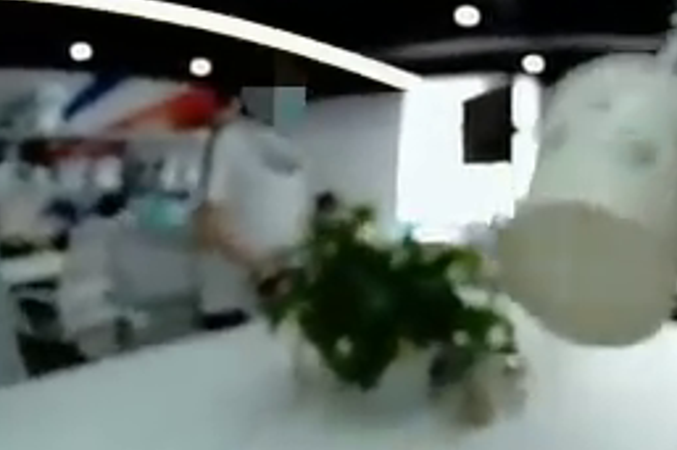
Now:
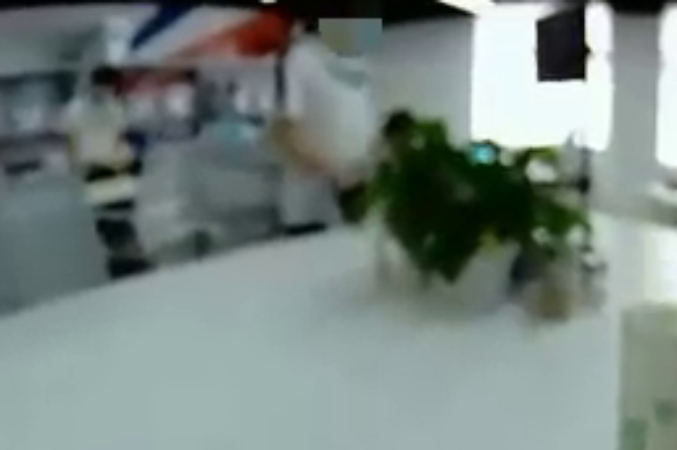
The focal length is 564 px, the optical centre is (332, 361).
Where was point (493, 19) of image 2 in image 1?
[421, 95]
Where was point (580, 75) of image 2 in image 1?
[506, 155]
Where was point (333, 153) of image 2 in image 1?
[256, 241]
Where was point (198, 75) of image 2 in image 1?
[128, 148]
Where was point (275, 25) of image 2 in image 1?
[206, 99]
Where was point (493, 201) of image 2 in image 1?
[411, 306]
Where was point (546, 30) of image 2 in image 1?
[473, 109]
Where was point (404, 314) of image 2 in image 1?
[326, 420]
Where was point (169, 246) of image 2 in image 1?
[91, 330]
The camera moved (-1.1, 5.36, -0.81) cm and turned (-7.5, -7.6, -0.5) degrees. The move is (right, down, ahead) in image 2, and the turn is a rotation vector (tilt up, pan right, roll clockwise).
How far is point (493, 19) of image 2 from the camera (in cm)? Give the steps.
Same point in image 1: (421, 95)
Lens distortion: too large to triangulate
Depth by eye ≈ 514.9 cm
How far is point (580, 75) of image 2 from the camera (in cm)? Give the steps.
Same point in image 1: (506, 155)
Lens distortion: too large to triangulate
Depth by eye ≈ 176.4 cm
